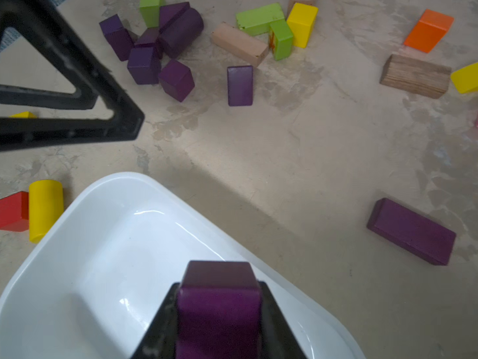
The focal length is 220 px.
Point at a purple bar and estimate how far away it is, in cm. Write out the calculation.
Position in the image: (411, 230)
Edge pixels: (403, 248), (421, 215)
Size in the image = √((421 - 403)² + (248 - 215)²) = 38 px
True size ≈ 3.2 cm
Depth = focal length × true size / size in the image = 220 × 3.2 / 38 = 18.5 cm
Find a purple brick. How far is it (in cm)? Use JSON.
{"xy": [218, 286], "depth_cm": 7.9}
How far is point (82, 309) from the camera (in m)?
0.21
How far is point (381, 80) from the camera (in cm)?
25.4
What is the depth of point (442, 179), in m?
0.22
